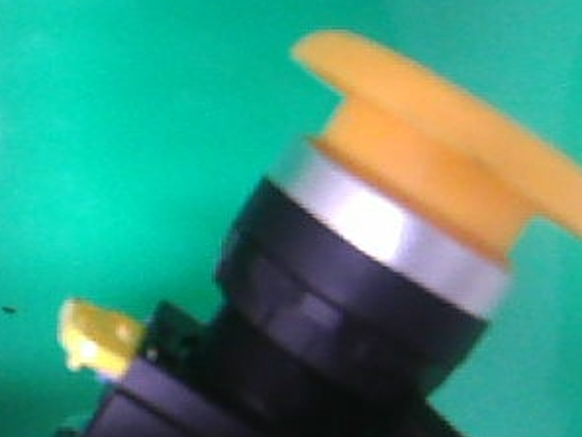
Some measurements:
Compute the depth of pixel (226, 38) in camera coordinates. Reply in plain English.
Roughly 6.2 inches.
How far is pixel (249, 347) from where the picture was taken? Reply in plain English.
Depth: 3.9 inches.
Pixel (251, 8) or pixel (206, 410): which one is farther away from the camera? Reply in plain English.
I'd go with pixel (251, 8).
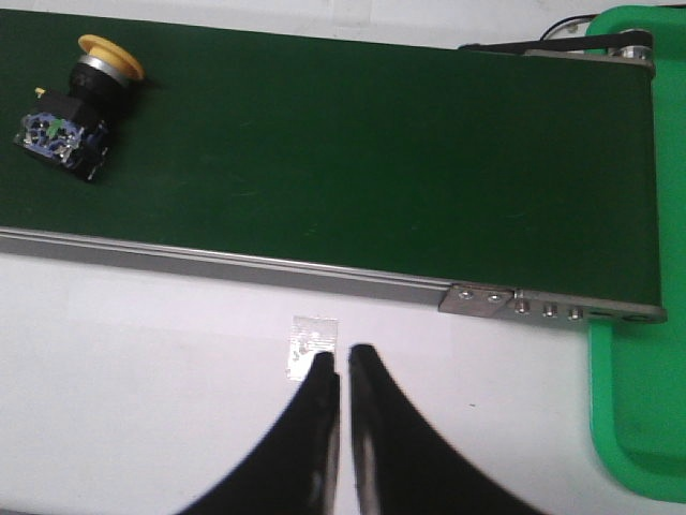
Compute the depth of pixel (408, 111) in camera coordinates. Reply in plain English.
Roughly 12.5 inches.
How far is pixel (81, 410) from where the picture was taken? Reply in plain English.
Depth: 13.3 inches.
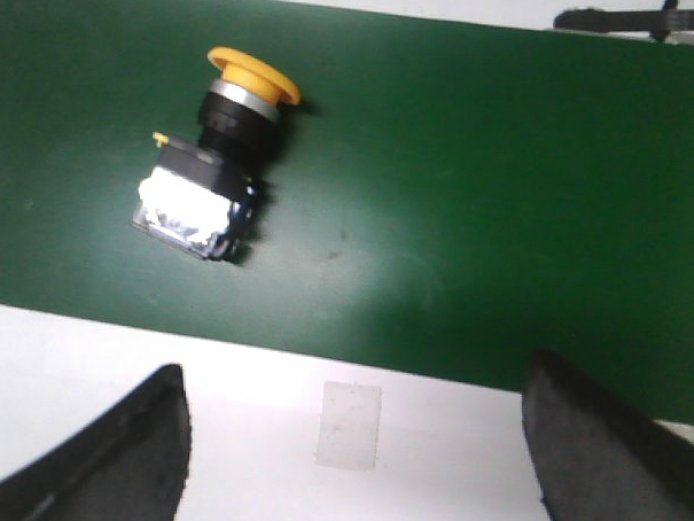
Compute the depth of pixel (116, 171) in camera coordinates. Reply in plain English.
Roughly 9.7 inches.
How far is pixel (453, 471) from where the picture was taken? Reply in plain English.
Depth: 11.6 inches.
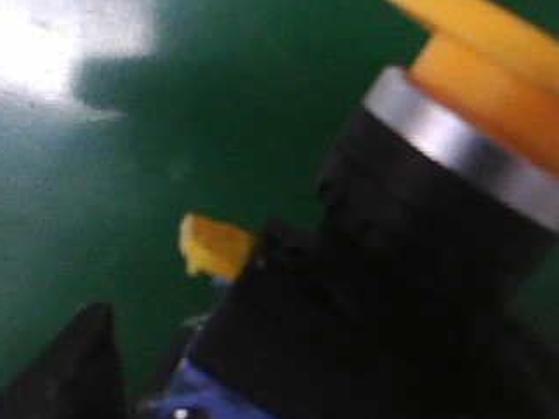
Compute the depth of pixel (177, 386) in camera coordinates. Reply in plain English.
Roughly 4.1 inches.
How far is pixel (325, 188) from where the picture was taken? Reply in plain English.
Depth: 4.2 inches.
